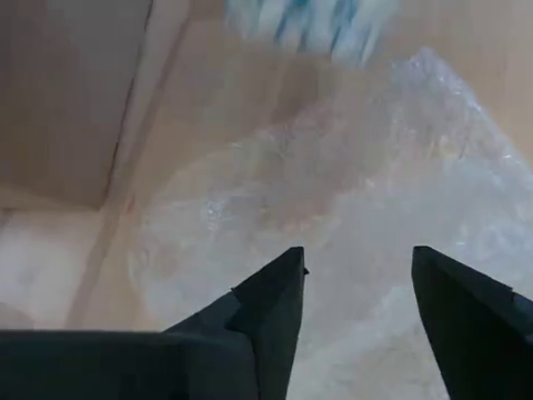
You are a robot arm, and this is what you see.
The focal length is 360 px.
In this picture, the bubble wrap at (391, 173) is left of the gripper or right?
right
What's the forward offset of the bubble wrap at (391, 173) from the fingertips along the tool axis (mm)? Digits only.
93
